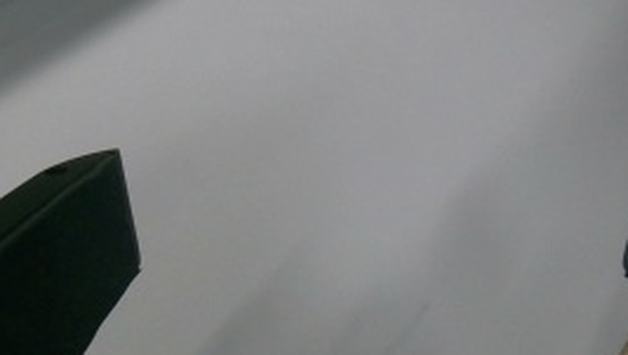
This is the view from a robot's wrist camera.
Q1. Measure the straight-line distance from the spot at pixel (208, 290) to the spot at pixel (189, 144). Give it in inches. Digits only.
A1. 1.9

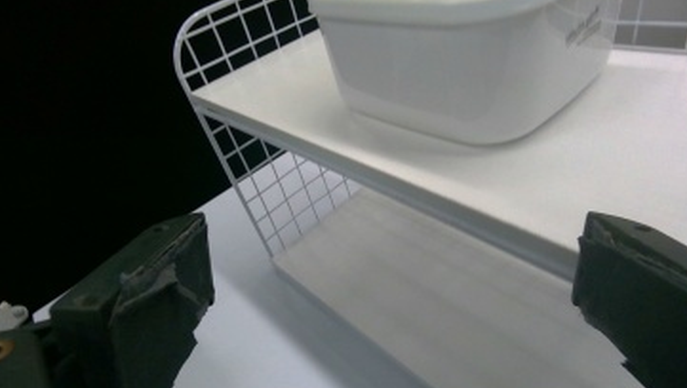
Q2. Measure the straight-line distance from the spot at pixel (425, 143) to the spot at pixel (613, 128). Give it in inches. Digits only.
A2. 3.0

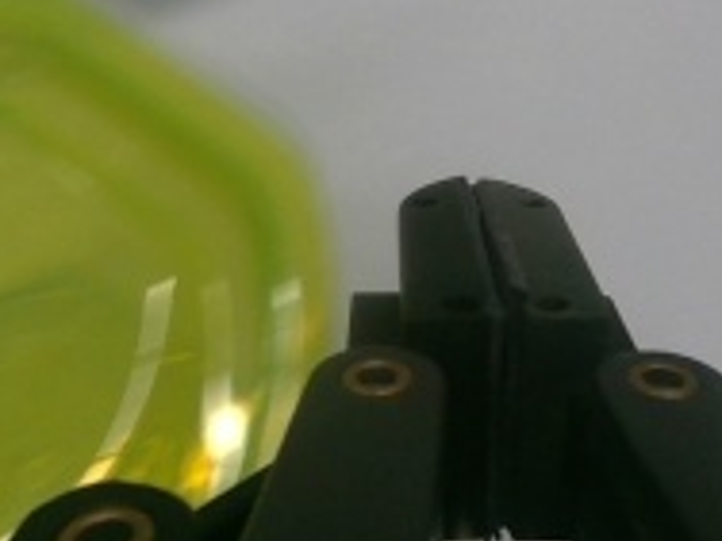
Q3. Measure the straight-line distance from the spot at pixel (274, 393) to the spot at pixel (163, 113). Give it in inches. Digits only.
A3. 2.7

